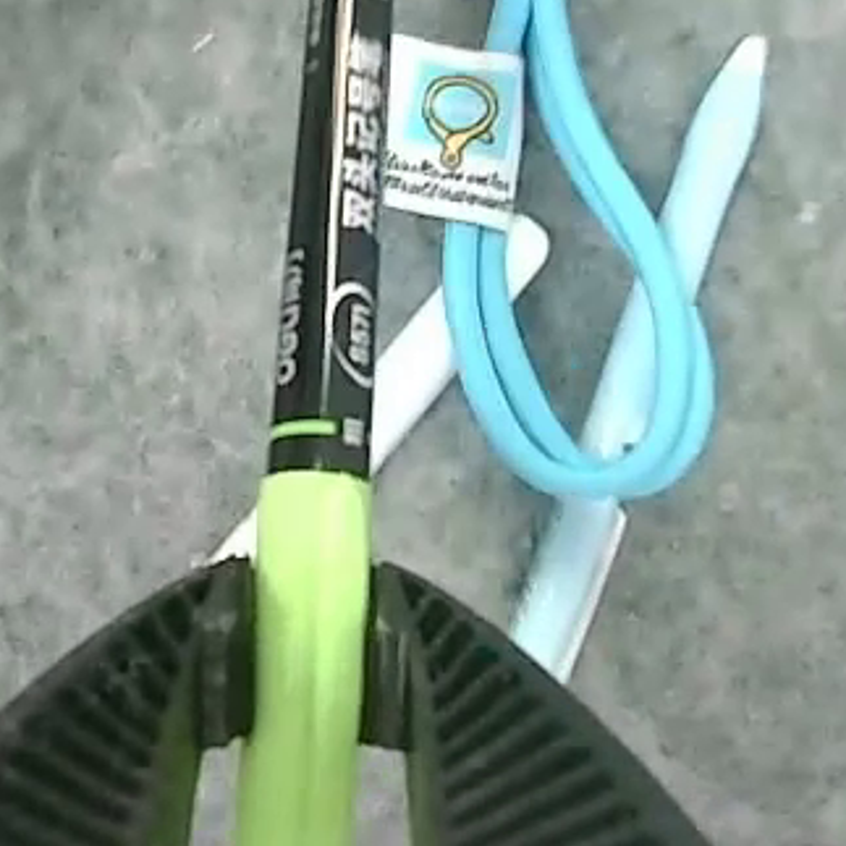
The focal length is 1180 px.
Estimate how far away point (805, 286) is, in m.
0.22
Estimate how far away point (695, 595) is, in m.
0.23
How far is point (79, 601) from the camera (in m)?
0.21
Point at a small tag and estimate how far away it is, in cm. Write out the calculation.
Pixel: (457, 163)
Edges: (443, 218), (461, 48)
Apparent span = √((461 − 443)² + (218 − 48)²) = 171 px
Real span ≈ 2.7 cm
Distance from the camera = focal length × real span ÷ apparent span = 1180 × 2.7 ÷ 171 = 18.6 cm
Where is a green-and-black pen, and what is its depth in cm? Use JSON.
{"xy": [333, 278], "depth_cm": 13.7}
